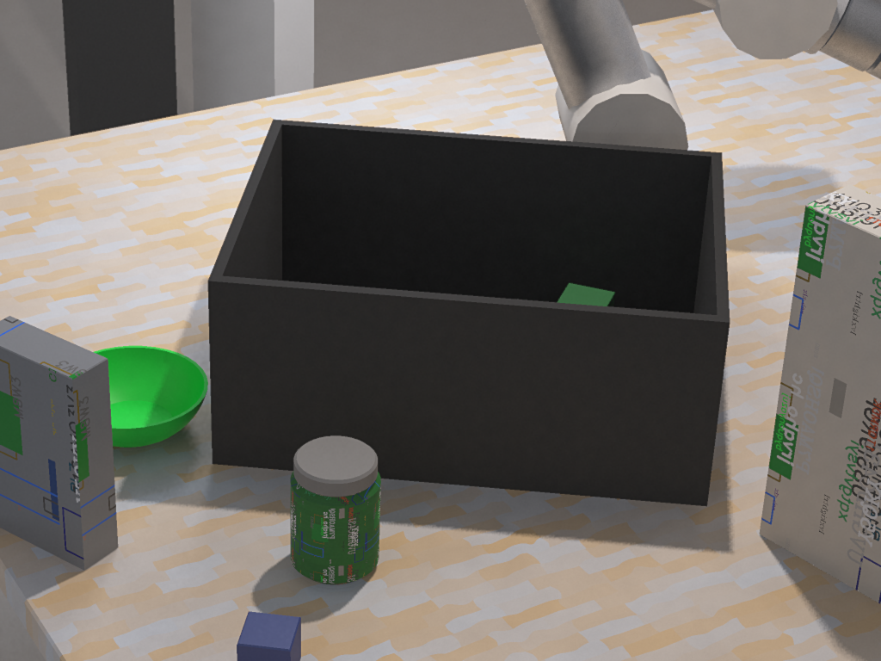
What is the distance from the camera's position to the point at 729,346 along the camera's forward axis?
1.861 metres

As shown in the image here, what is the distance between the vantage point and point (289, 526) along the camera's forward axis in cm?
160.0

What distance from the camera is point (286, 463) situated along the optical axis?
1.663 metres

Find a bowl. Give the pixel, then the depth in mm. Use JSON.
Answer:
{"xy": [151, 393], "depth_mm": 1741}

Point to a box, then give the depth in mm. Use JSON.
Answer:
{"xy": [56, 445], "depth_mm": 1499}

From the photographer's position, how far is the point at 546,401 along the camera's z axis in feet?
5.278

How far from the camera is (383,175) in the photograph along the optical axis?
1.848 m

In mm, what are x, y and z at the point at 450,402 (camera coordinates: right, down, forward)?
(8, 56, 1618)

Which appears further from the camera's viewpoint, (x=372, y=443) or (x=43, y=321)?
(x=43, y=321)

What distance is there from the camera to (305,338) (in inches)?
63.04

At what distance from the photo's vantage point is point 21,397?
4.921 ft

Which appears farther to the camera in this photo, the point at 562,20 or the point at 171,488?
the point at 562,20

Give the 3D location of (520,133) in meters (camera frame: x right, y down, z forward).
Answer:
(0.086, -0.213, 2.235)

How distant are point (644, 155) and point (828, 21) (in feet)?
0.720

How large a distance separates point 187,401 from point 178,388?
20 mm

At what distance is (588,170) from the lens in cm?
182.6

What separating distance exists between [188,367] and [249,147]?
50.5cm

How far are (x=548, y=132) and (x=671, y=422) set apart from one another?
0.699m

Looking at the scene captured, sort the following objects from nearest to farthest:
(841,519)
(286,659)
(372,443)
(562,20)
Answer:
(286,659) < (841,519) < (372,443) < (562,20)
